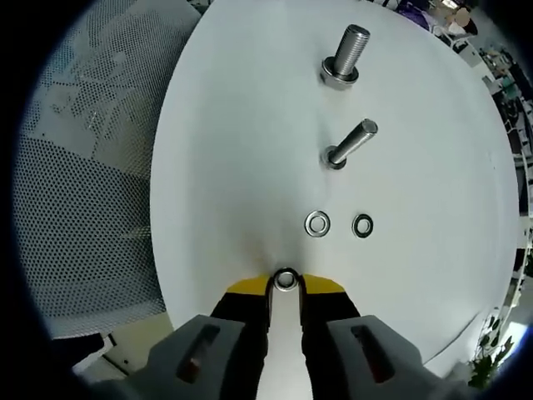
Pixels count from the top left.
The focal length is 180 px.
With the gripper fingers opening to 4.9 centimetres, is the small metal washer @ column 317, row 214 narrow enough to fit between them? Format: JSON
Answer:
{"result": true}
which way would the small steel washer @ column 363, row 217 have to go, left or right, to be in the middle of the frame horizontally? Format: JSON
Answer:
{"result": "left"}
